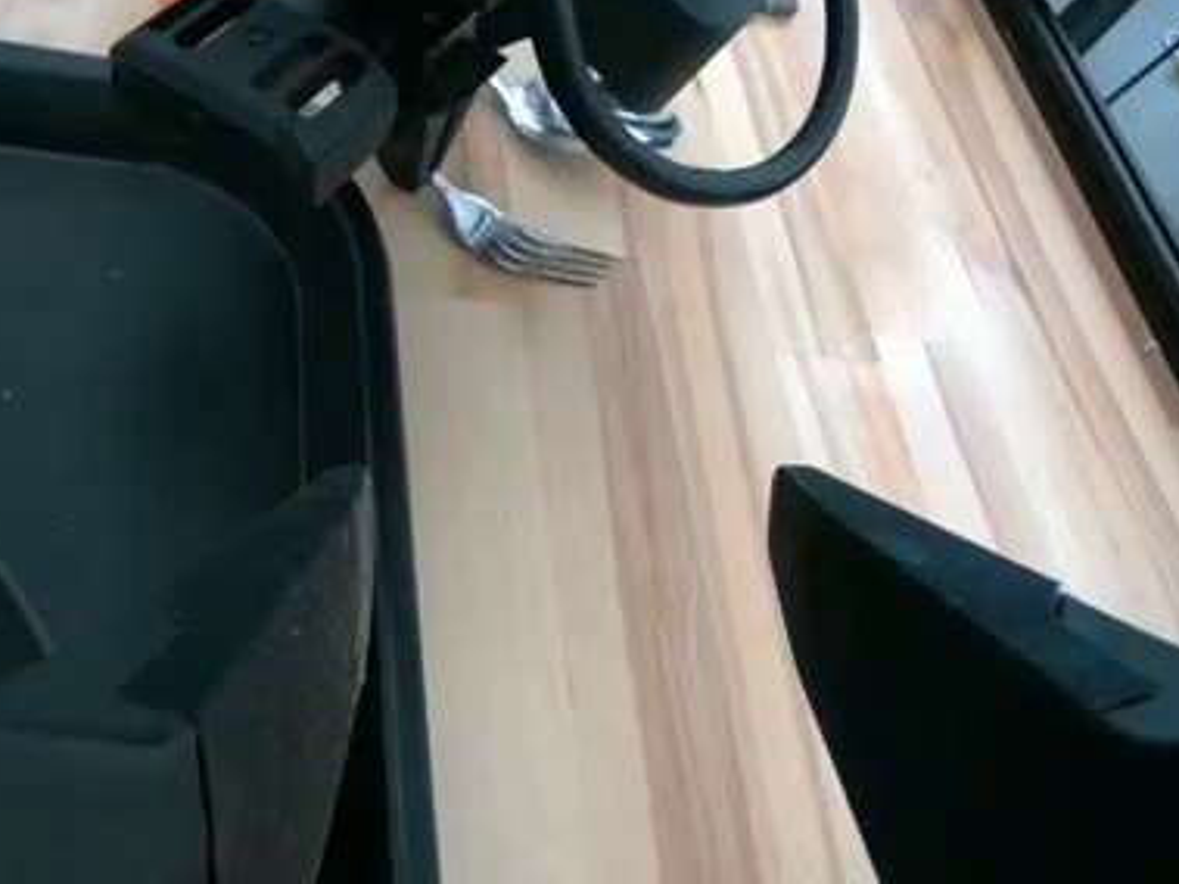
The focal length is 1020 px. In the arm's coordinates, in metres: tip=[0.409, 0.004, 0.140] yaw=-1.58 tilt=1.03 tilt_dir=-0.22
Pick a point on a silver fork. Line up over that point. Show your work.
Silver fork: at (493, 235)
Where the gripper would land: (313, 790)
Error right in the picture ≈ 0.039 m
Error up in the picture ≈ 0.168 m
Picture right, in the arm's axes = (cos(yaw), sin(yaw)) = (cos(-1.58), sin(-1.58)) = (-0.009, -1.000)
Picture up, in the arm's axes = (-sin(yaw), cos(yaw)) = (1.000, -0.009)
Move = error right × picture right + error up × picture up = 0.039 × (-0.009, -1.000) + 0.168 × (1.000, -0.009) = (0.168, -0.041) m
Target = tip + move = (0.409, 0.004) + (0.168, -0.041) = (0.577, -0.037) m
Distance to move = √(0.168² + (-0.041)²) = 0.173 m
Lined up already (within 0.02 m)? 0.173 ≥ 0.02, so no
